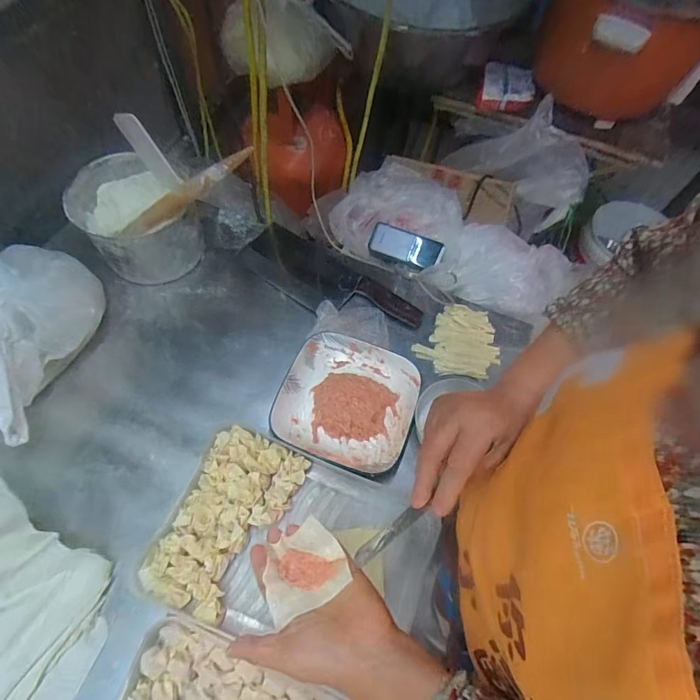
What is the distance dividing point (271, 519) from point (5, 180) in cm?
66.8

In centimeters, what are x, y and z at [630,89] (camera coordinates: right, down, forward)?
(57.3, -53.0, 87.4)

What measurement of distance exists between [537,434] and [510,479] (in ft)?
0.121

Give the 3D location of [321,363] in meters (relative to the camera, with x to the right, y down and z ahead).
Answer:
(-0.042, 0.022, 0.583)

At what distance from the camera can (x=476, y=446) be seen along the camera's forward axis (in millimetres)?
298

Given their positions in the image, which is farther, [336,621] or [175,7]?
[175,7]

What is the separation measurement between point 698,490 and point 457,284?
547 mm

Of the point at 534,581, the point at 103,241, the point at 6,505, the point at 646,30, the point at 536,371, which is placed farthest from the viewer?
the point at 646,30

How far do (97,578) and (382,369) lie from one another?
429 millimetres

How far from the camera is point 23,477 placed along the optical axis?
0.468m

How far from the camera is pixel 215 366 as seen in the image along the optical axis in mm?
583

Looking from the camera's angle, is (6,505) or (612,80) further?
(612,80)

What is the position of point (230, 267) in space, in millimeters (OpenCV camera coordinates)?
(-199, -133, 665)

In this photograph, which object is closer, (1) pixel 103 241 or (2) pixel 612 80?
(1) pixel 103 241

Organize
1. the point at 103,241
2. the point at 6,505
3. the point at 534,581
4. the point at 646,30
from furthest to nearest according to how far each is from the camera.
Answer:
the point at 646,30
the point at 103,241
the point at 6,505
the point at 534,581

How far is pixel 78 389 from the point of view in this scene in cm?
53.8

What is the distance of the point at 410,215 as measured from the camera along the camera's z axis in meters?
0.748

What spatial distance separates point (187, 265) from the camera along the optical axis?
0.620 meters

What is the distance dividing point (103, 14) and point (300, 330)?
2.086 feet

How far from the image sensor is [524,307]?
0.679m

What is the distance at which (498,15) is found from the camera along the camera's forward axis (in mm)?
1146

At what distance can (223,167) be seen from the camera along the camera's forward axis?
0.527 meters

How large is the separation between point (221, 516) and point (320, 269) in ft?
1.311
